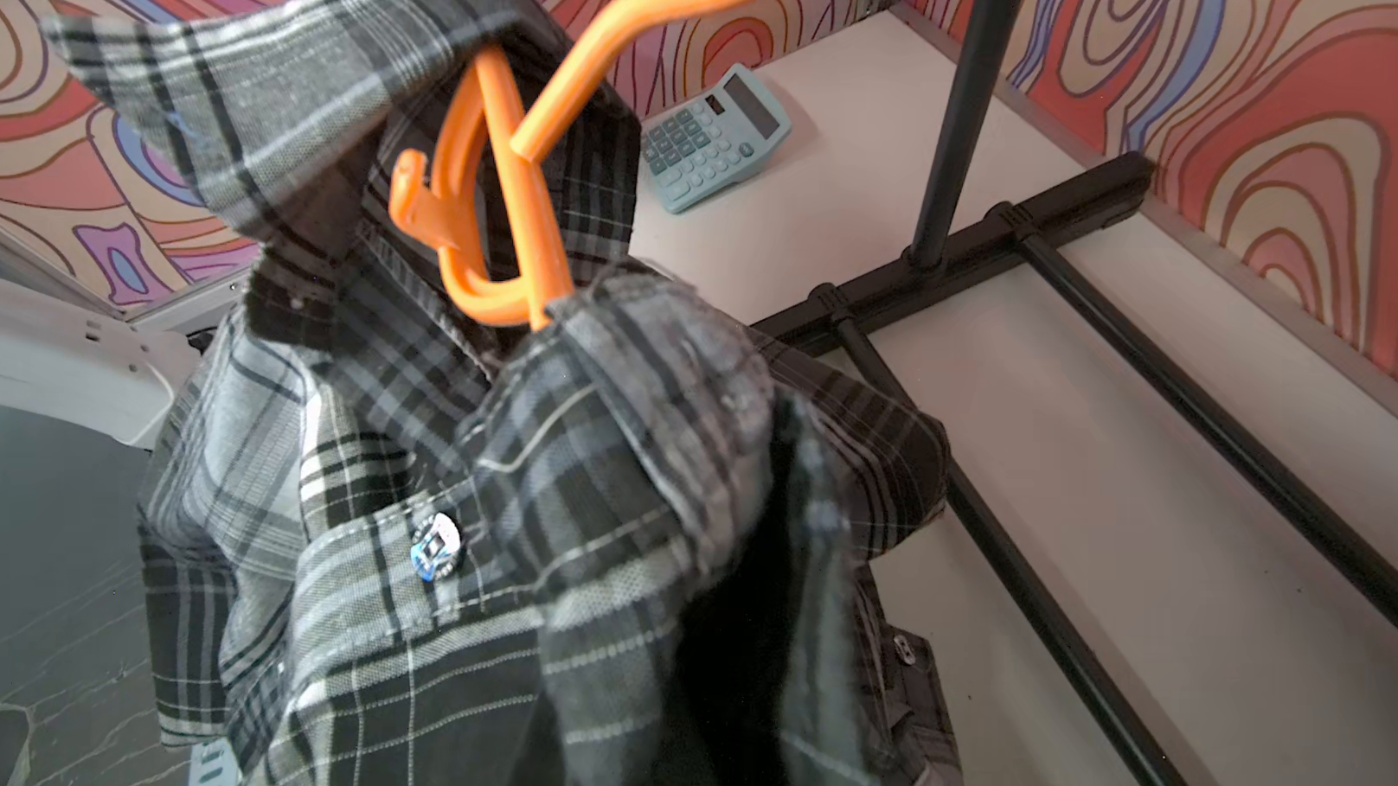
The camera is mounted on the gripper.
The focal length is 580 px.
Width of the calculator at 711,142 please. approximately 0.148 m
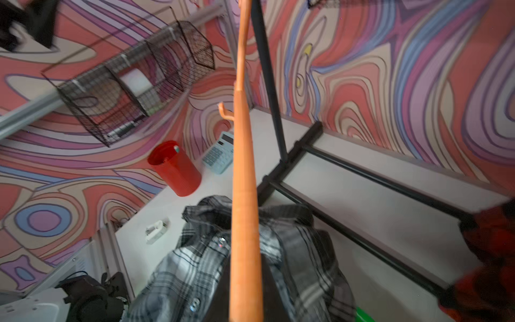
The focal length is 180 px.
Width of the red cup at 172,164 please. approximately 0.098 m
